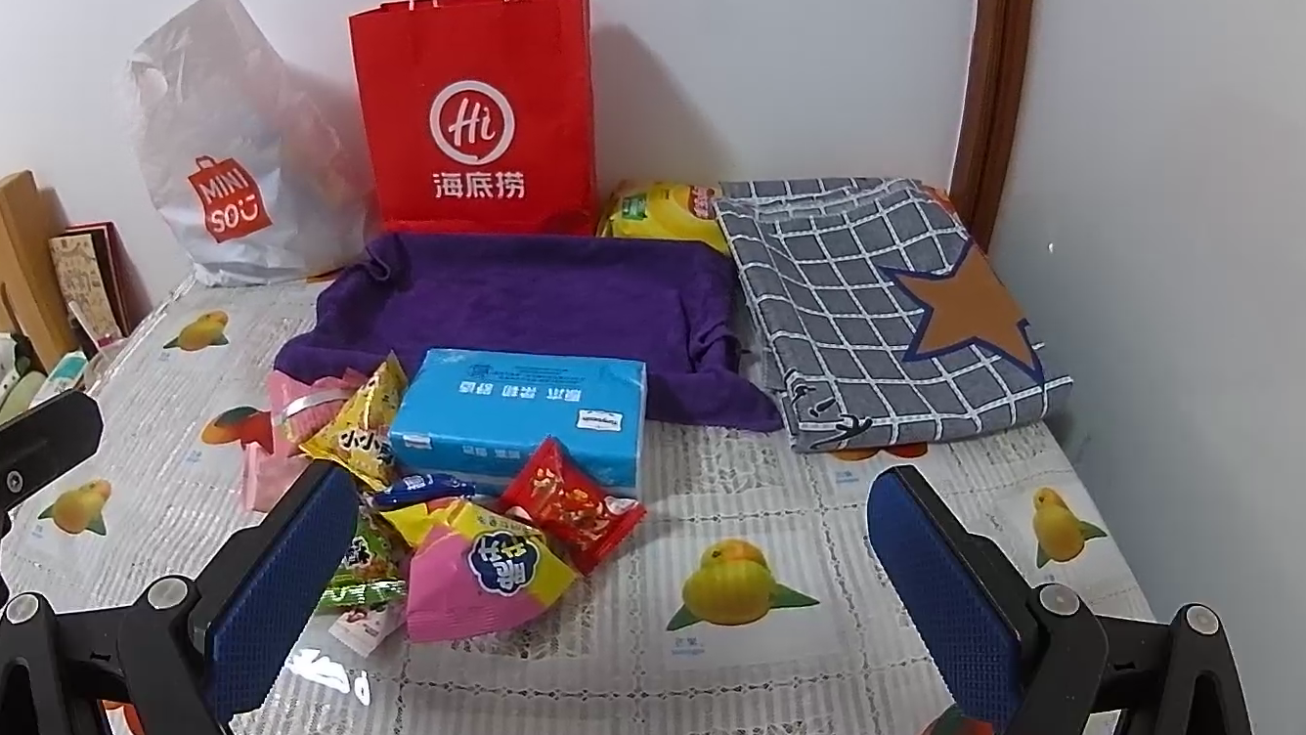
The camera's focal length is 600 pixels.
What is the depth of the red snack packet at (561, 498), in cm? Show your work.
Real size: about 7.1 cm
Edges: (522, 468), (619, 544)
Apparent size = sqrt((619 - 522)^2 + (544 - 468)^2) = 123 px
Distance from the camera = focal length * real size / apparent size = 600 * 7.1 / 123 = 34.6 cm
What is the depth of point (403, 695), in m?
0.25
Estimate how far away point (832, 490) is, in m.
0.37
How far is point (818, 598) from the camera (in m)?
0.30
